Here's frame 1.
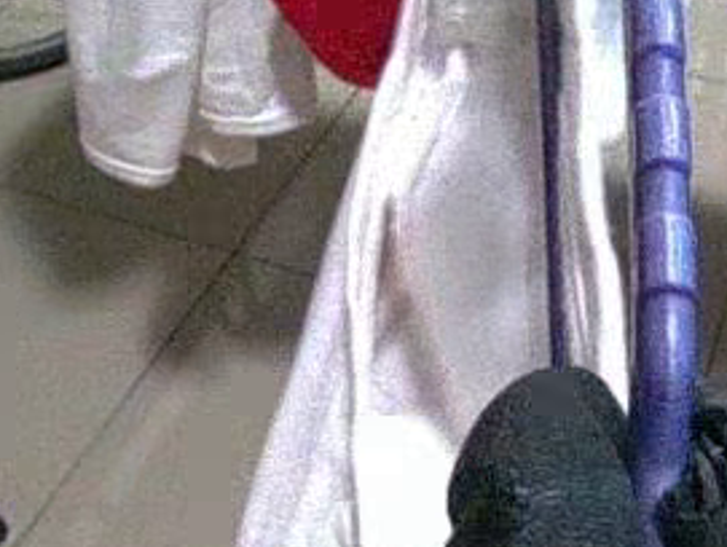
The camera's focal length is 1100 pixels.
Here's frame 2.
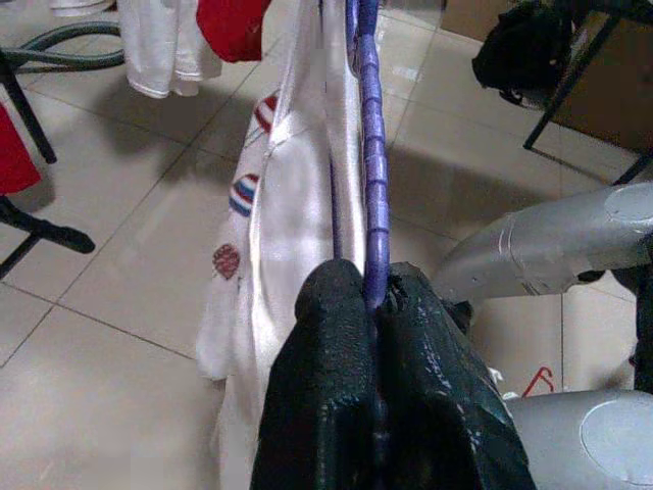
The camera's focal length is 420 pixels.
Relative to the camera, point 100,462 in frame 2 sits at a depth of 72.8 cm.
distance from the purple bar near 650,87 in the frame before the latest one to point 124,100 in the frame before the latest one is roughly 63.6 cm
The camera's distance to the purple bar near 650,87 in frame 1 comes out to 9.5 cm.
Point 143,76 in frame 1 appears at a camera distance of 68.7 cm.
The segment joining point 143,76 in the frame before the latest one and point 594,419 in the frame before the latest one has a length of 64.2 cm.
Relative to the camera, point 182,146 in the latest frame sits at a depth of 115.0 cm.
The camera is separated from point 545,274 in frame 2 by 43.9 cm.
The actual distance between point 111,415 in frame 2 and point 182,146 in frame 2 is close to 70.9 cm.
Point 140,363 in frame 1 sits 114.6 cm from the camera.
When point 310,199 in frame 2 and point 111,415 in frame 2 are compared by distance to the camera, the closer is point 310,199 in frame 2.
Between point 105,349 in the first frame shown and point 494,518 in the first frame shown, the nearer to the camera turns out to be point 494,518 in the first frame shown.
